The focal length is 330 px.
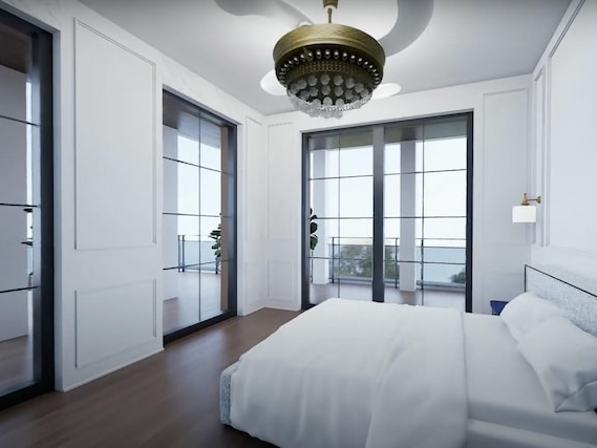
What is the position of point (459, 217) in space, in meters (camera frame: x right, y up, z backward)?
(1.95, 0.08, -4.05)

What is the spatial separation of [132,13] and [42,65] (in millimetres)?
770

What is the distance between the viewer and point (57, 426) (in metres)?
1.88

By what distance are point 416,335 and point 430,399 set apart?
0.69 metres

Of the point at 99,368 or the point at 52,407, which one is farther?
the point at 99,368

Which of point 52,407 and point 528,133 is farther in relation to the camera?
point 528,133

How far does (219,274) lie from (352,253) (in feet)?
6.19

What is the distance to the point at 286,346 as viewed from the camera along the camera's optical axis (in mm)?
1907

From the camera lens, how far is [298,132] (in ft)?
15.0

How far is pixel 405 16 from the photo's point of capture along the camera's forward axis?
1.71 m

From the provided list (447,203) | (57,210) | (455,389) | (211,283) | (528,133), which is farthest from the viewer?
(211,283)

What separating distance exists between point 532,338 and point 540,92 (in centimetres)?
252

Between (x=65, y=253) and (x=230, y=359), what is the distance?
1.57 meters

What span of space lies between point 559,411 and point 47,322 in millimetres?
2948

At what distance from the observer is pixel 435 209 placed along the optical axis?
4.18 metres

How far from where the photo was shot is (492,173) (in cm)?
367

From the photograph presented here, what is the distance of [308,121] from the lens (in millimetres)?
4493

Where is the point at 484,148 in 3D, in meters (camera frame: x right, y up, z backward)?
(2.05, 0.84, -3.70)

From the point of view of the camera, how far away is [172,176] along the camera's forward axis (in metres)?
4.54

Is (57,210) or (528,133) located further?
(528,133)

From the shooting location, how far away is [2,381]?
2338 millimetres

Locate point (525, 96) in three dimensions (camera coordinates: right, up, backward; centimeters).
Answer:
(238, 134, -352)

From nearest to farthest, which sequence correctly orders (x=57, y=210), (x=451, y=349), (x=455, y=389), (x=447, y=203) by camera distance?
(x=455, y=389)
(x=451, y=349)
(x=57, y=210)
(x=447, y=203)
